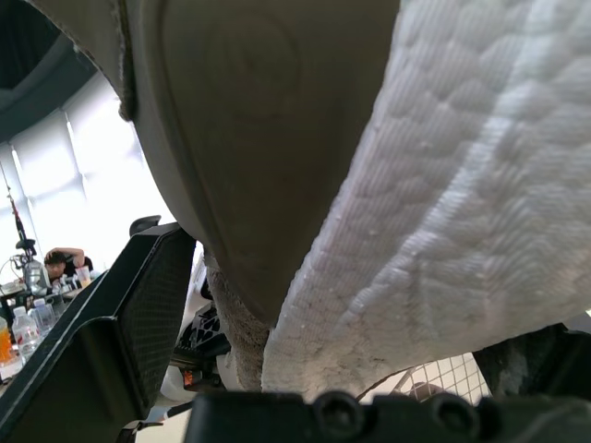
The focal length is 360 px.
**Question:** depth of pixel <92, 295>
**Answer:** 6.2 centimeters

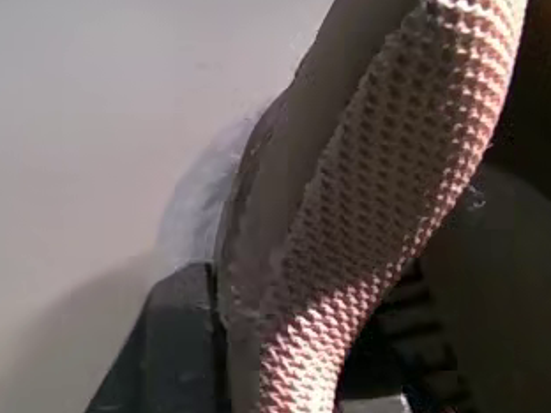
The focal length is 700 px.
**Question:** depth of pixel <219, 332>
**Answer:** 7.1 centimeters

